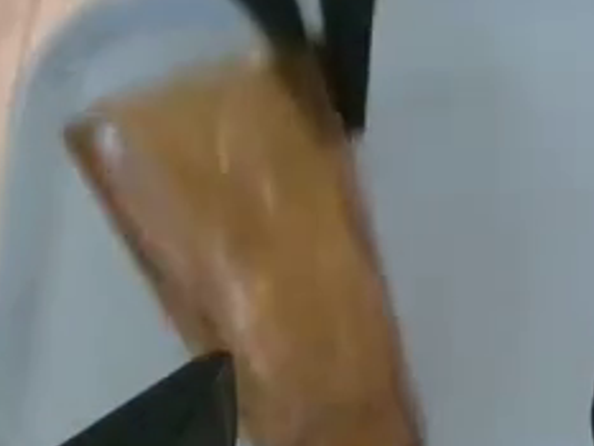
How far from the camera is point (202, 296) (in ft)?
0.848

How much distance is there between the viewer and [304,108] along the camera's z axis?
0.264 meters

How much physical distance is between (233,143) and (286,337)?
2.51 inches

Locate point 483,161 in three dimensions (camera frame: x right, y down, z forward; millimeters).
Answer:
(89, -29, 386)

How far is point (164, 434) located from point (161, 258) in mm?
182

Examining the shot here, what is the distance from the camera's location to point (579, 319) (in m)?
0.336

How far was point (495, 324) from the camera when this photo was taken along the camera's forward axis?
0.349 m

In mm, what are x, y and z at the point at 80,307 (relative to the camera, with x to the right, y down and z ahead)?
(-113, 44, 436)

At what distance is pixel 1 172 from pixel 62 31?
99 mm

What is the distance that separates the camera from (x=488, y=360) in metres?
0.344

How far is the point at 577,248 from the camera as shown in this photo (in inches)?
13.80

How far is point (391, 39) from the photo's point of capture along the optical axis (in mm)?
440

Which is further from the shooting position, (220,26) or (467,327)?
(220,26)

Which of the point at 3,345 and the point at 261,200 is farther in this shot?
the point at 3,345

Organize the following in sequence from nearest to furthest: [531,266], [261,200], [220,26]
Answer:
[261,200], [531,266], [220,26]

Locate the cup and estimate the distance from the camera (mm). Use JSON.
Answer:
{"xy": [256, 271], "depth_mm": 257}

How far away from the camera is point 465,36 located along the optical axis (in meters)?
0.423
